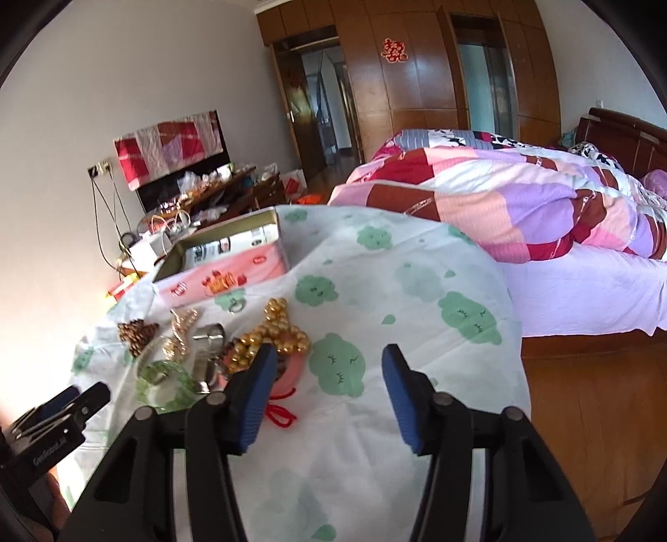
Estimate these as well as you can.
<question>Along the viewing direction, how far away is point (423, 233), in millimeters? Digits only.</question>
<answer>315</answer>
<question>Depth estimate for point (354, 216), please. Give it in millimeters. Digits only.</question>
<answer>404</answer>
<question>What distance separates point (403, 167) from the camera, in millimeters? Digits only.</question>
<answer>770</answer>
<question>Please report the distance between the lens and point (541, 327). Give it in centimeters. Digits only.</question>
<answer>55.3</answer>
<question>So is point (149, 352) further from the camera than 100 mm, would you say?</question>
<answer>yes</answer>
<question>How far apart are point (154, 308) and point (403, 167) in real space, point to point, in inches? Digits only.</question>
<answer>31.9</answer>
